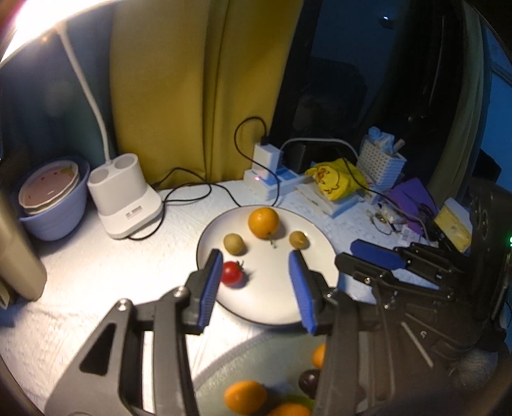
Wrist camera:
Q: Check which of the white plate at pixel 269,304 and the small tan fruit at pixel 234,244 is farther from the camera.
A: The small tan fruit.
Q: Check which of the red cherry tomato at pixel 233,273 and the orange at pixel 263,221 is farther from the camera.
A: The orange.
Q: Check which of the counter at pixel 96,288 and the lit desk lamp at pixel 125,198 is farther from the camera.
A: The lit desk lamp.
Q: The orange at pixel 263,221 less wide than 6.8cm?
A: Yes.
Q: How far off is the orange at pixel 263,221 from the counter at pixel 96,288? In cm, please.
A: 23.8cm.
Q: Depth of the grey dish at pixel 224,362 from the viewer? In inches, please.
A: 5.7in.
